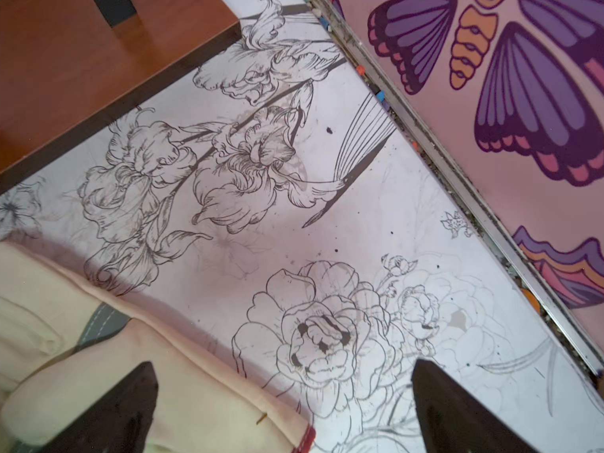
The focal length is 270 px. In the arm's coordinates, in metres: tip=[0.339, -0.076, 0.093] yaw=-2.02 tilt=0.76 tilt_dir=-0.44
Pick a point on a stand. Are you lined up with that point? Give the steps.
Stand: pixel (36, 75)
Going straight down, the gripper lands at: (288, 348)
Gap right in the picture ≈ -0.205 m
Gap up in the picture ≈ 0.191 m
Picture right, in the arm's axes = (cos(yaw), sin(yaw)) = (cos(-2.02), sin(-2.02)) = (-0.434, -0.901)
Picture up, in the arm's axes = (-sin(yaw), cos(yaw)) = (0.901, -0.434)
Move = gap right · picture right + gap up · picture up = -0.205 · (-0.434, -0.901) + 0.191 · (0.901, -0.434) = (0.261, 0.102) m
Target = tip + move = (0.339, -0.076) + (0.261, 0.102) = (0.600, 0.026) m
Length of the move = √(0.261² + 0.102²) = 0.280 m
Lined up (within 0.02 m)? 0.280 ≥ 0.02, so no
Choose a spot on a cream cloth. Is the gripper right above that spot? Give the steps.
Cream cloth: pixel (36, 323)
Going straight down, the gripper lands at: (288, 348)
Gap right in the picture ≈ -0.157 m
Gap up in the picture ≈ 0.014 m
Picture right, in the arm's axes = (cos(yaw), sin(yaw)) = (cos(-2.02), sin(-2.02)) = (-0.434, -0.901)
Picture up, in the arm's axes = (-sin(yaw), cos(yaw)) = (0.901, -0.434)
Move = gap right · picture right + gap up · picture up = -0.157 · (-0.434, -0.901) + 0.014 · (0.901, -0.434) = (0.081, 0.135) m
Target = tip + move = (0.339, -0.076) + (0.081, 0.135) = (0.420, 0.059) m
Length of the move = √(0.081² + 0.135²) = 0.157 m
Lined up (within 0.02 m)? 0.157 ≥ 0.02, so no
